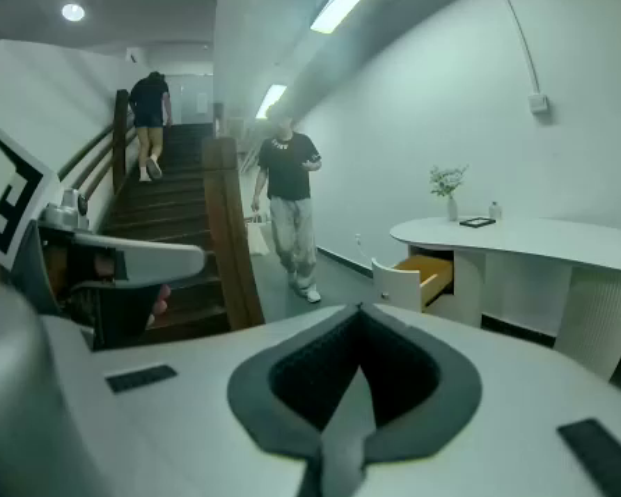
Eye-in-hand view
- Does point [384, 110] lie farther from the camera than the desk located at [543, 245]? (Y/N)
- Y.
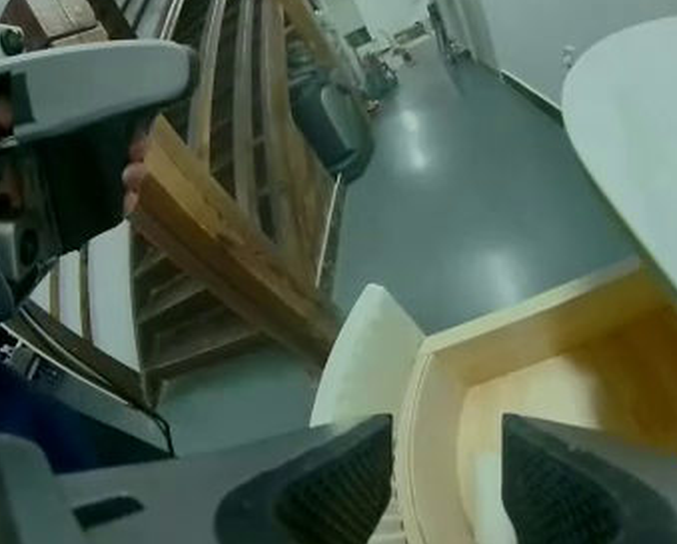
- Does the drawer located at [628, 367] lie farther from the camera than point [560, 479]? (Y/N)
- Y.
